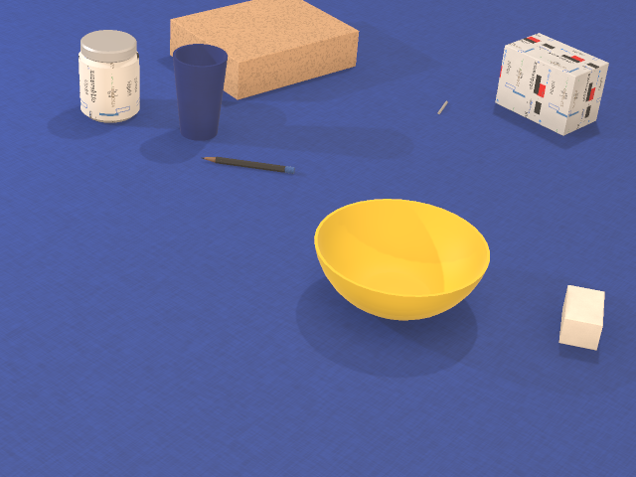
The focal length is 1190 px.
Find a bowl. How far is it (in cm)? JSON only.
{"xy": [400, 257], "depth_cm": 125.3}
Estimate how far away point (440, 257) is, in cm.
124.0
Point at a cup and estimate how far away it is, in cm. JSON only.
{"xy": [199, 88], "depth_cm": 141.1}
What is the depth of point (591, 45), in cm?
179.2
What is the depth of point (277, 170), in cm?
140.4
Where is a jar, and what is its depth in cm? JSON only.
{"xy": [109, 76], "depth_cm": 143.8}
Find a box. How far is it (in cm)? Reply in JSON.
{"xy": [551, 83], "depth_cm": 152.2}
